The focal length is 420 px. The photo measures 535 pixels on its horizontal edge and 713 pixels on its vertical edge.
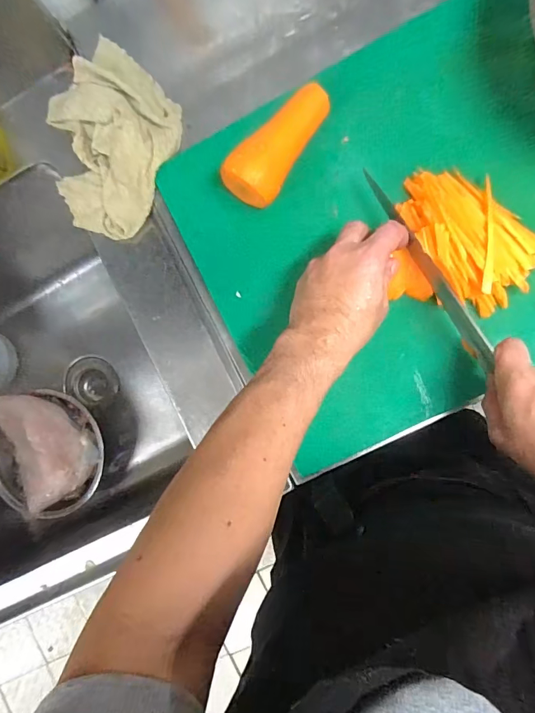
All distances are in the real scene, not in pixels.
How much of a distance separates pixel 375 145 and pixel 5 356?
78.3 centimetres

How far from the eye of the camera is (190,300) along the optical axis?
19.78 inches

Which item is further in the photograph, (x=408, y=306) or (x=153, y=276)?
(x=153, y=276)

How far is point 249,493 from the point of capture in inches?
10.20

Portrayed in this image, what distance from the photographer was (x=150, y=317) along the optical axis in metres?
0.517

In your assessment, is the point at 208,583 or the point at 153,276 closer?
the point at 208,583

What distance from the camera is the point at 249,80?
18.73 inches

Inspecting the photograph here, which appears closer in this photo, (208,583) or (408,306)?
(208,583)

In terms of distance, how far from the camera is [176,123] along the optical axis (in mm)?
475

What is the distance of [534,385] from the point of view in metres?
0.332

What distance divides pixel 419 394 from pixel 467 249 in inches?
5.84

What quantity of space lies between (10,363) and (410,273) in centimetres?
79.8

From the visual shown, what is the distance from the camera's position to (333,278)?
35.6cm

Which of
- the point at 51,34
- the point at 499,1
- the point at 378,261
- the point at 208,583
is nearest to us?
the point at 208,583

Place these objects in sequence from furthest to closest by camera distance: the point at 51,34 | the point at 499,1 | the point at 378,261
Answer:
1. the point at 51,34
2. the point at 499,1
3. the point at 378,261

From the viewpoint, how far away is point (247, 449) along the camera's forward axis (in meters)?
0.274

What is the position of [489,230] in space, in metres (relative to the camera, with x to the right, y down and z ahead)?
(0.211, -0.119, 0.402)

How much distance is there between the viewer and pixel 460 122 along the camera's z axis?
0.434m

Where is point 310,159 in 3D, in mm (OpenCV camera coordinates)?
(45, -207, 445)

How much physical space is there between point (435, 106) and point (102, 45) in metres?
0.379

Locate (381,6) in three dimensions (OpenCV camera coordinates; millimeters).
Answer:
(124, -379, 458)

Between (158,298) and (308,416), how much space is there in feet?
0.934

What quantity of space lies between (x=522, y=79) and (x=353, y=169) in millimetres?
186
